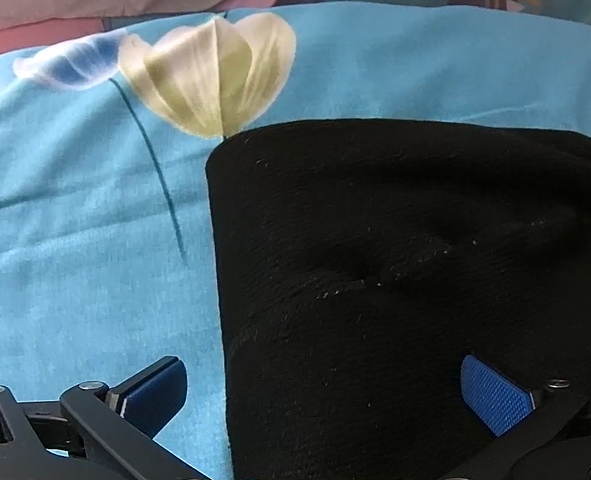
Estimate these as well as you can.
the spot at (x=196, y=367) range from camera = 18.1 centimetres
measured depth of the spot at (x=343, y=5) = 30.0 centimetres
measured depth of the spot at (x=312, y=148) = 18.4 centimetres
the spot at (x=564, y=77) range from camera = 28.3 centimetres
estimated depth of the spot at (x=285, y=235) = 16.3 centimetres
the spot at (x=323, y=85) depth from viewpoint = 25.4 centimetres
